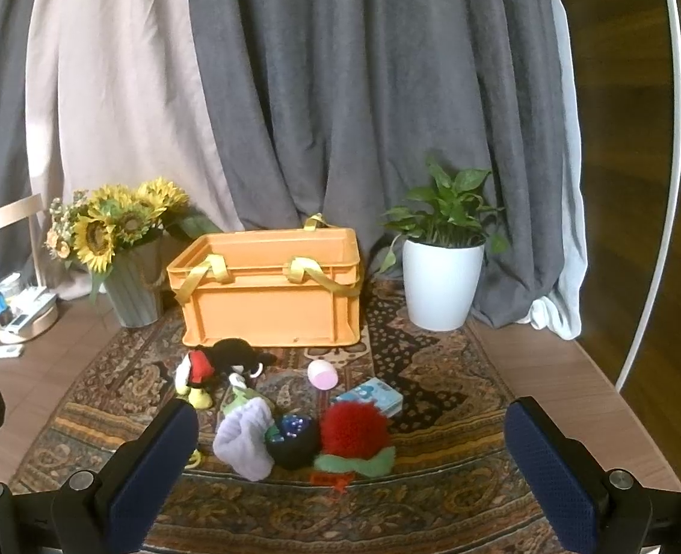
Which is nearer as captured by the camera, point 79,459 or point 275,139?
point 79,459

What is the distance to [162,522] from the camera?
10.95 inches

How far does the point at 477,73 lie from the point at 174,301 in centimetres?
73.8

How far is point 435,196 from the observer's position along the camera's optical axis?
0.55 metres

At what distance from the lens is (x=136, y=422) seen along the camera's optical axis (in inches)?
16.10

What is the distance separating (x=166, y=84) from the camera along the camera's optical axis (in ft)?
1.98

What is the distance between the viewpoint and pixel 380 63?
612mm

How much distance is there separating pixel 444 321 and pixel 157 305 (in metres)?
0.54

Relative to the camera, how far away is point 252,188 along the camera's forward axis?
0.70m

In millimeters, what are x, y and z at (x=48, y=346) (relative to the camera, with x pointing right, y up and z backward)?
(-593, -133, -568)

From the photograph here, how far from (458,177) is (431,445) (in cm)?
41.7

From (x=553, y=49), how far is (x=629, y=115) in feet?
0.61

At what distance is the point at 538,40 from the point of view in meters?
0.44

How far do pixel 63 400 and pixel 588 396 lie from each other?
0.79 m

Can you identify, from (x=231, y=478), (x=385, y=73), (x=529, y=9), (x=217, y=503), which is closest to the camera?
(x=217, y=503)

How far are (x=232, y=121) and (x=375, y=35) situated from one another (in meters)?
0.31

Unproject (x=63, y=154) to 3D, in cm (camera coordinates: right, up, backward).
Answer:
(-63.0, 28.3, -63.5)

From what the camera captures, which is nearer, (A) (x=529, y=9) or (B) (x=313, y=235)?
(A) (x=529, y=9)

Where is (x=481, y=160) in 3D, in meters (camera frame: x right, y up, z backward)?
(0.237, 0.199, -0.576)

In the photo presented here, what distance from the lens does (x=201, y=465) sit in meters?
0.36

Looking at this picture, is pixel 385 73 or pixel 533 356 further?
pixel 385 73

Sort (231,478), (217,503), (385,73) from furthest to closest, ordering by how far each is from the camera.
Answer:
(385,73), (231,478), (217,503)

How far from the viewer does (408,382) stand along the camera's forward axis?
0.49 metres
